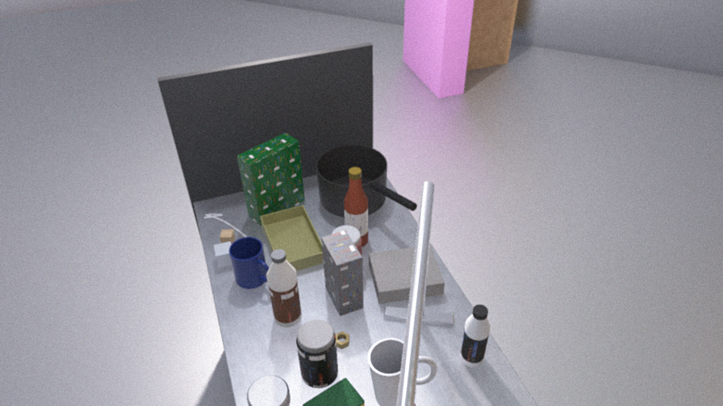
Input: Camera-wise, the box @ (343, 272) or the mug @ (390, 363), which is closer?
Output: The mug
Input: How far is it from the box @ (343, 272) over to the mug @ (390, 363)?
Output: About 1.1 feet
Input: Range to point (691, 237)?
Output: About 8.5 feet
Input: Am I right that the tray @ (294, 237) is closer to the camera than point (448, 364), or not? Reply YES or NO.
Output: NO
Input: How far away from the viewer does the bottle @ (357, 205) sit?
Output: About 4.6 feet
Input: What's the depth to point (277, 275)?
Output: About 3.9 feet
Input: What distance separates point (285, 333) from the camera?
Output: About 4.2 feet
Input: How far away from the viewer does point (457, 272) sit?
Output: About 8.0 feet
